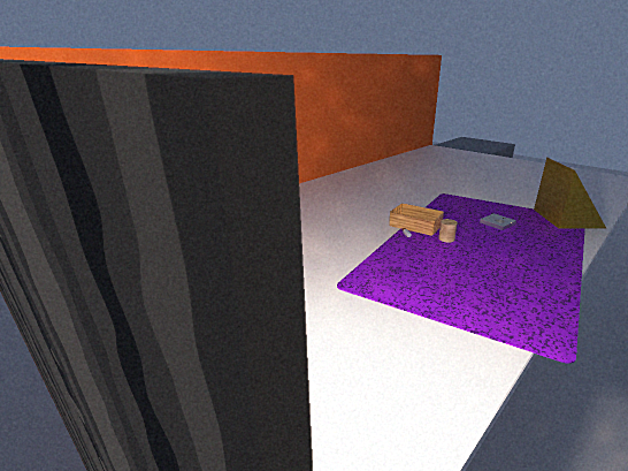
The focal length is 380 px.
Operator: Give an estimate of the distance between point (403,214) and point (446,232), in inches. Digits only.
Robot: 7.1
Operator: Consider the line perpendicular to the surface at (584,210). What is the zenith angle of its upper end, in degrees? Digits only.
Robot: 90
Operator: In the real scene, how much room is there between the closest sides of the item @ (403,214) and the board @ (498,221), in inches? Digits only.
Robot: 4.2
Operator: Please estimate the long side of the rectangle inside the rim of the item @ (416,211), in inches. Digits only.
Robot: 4.6
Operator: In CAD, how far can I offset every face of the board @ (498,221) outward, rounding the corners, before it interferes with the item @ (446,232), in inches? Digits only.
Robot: 5.3
